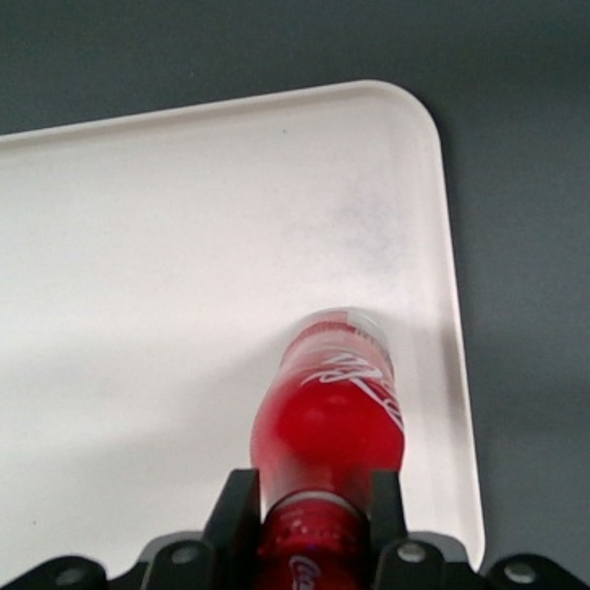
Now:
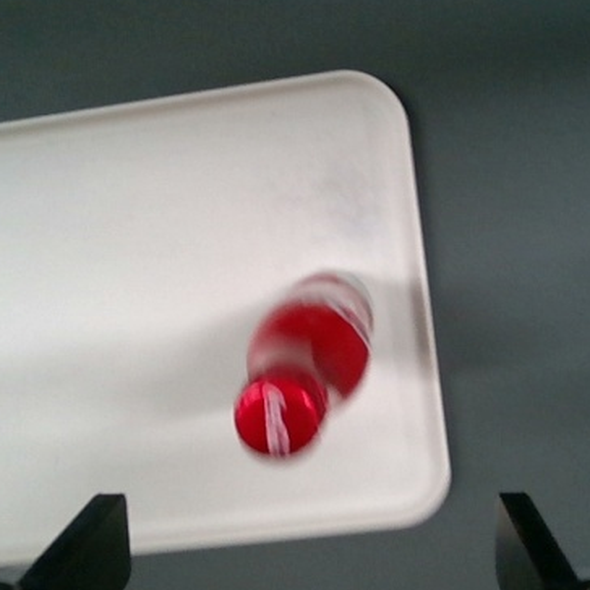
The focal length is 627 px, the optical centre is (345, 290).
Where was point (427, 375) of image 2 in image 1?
[458, 431]
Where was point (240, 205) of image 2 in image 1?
[245, 233]
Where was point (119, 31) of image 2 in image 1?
[109, 36]
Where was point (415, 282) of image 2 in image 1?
[447, 326]
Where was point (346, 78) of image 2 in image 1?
[367, 89]
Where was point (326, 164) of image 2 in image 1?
[344, 188]
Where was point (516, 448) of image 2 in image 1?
[561, 516]
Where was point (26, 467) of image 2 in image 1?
[0, 528]
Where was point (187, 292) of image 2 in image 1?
[183, 333]
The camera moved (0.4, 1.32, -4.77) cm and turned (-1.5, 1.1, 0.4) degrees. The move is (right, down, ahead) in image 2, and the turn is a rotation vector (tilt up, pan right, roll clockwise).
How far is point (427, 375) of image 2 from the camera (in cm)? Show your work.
In image 1: (458, 431)
Lens distortion: small
Corrected for the turn = (458, 431) rotated by (1.5, -1.1, -0.4) degrees = (446, 413)
Disparity in y = 413 - 375 = 38 px
Pixels from centre = 413 - 290 = 123 px
Depth = (focal length · move down - pixels from centre · move ahead) / disparity = (627 · 1.32 - 123 · (-4.77)) / 38 = (827.64 - (-586.71)) / 38 = 1414.35 / 38 = 37.2 cm
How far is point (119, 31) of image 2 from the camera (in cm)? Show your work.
In image 1: (109, 36)
Lens distortion: small
Corrected for the turn = (109, 36) rotated by (1.5, -1.1, -0.4) degrees = (91, 16)
Disparity in x = 91 - 119 = -28 px
Pixels from centre = 91 - 345 = -254 px
Depth = (focal length · move right - pixels from centre · move ahead) / disparity = (627 · 0.4 - (-254) · (-4.77)) / (-28) = (250.8 - 1211.58) / (-28) = -960.78 / (-28) = 34.3 cm
